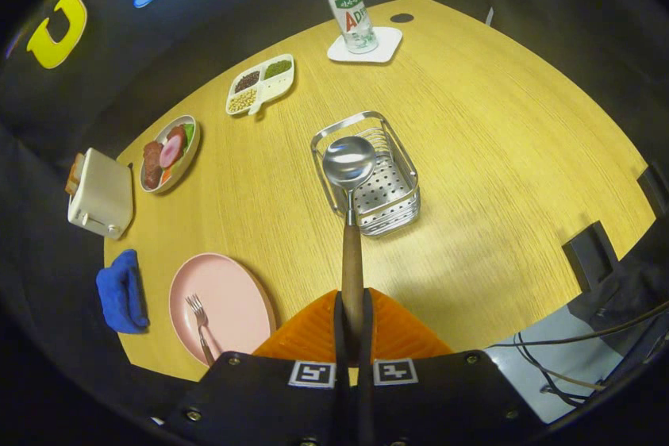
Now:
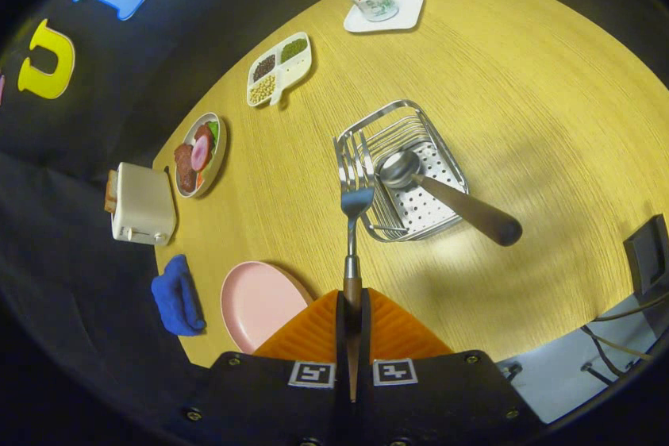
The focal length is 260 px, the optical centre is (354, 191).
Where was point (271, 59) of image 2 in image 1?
[255, 74]
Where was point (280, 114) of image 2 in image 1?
[255, 125]
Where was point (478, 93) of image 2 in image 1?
[433, 121]
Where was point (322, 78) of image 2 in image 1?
[299, 97]
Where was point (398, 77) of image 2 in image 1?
[367, 102]
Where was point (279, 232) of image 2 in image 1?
[238, 229]
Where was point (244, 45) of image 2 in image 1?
[234, 57]
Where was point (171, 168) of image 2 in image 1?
[135, 164]
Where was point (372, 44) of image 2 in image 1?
[349, 73]
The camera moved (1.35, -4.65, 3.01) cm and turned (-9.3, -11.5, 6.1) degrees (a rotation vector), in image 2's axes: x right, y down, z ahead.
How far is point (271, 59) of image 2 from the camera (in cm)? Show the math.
In image 1: (255, 74)
Lens distortion: too large to triangulate
Estimated depth ≈ 45.9 cm
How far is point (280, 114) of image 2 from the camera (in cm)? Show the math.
In image 1: (255, 125)
Lens distortion: too large to triangulate
Estimated depth ≈ 40.7 cm
